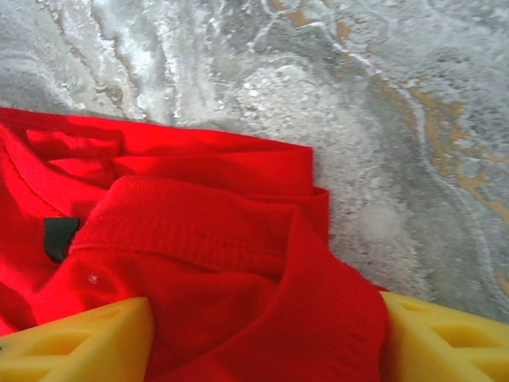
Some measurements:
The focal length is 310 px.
Packing a shelf left to right in the order shown in the photo, does the black label at (60,236) go in before or after the ribbed collar at (318,302)?
before

If you subtract the horizontal image position of the ribbed collar at (318,302) from that of the black label at (60,236), measured from the left edge, is the result positive?
no

Suppose the wrist-camera picture is spun 180 degrees. Of the black label at (60,236) or the ribbed collar at (318,302), which ends up closer to the image's bottom?
the black label

